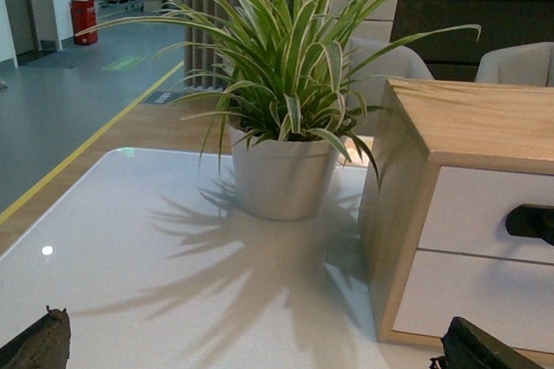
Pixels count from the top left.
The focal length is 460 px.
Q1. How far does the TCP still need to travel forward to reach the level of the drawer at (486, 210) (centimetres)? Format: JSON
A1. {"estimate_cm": 25.2}

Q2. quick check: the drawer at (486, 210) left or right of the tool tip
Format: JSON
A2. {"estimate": "right"}

